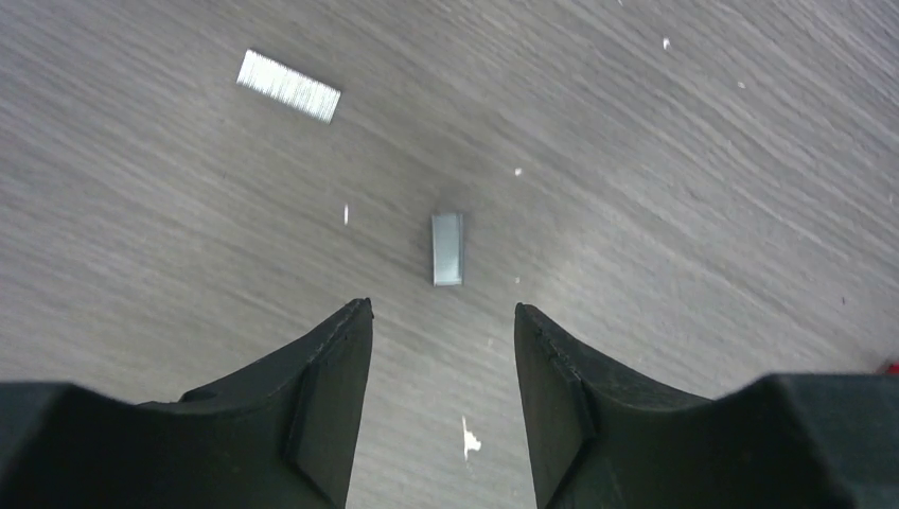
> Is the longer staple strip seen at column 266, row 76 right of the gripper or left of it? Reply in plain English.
left
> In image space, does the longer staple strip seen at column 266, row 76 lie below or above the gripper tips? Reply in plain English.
The longer staple strip seen at column 266, row 76 appears above the gripper tips in the camera image.
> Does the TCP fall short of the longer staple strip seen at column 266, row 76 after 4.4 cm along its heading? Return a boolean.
True
